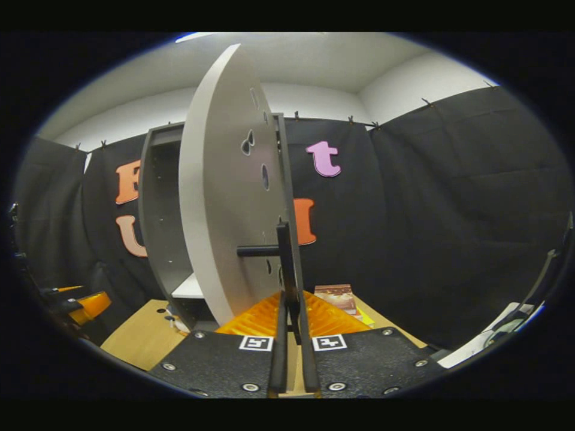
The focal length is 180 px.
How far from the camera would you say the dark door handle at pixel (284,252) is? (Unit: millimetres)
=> 130 millimetres
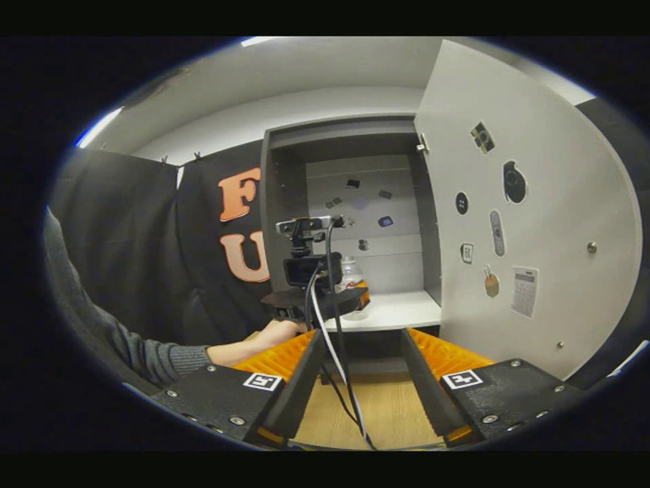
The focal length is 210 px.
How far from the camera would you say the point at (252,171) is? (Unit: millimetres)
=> 869 millimetres
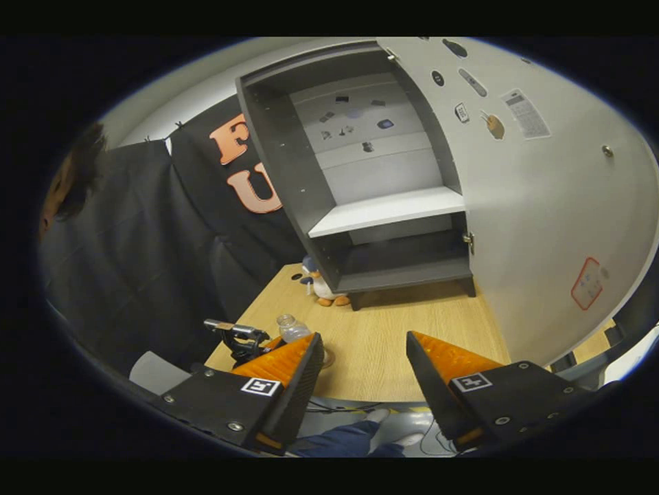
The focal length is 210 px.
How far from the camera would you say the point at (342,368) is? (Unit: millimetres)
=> 448 millimetres
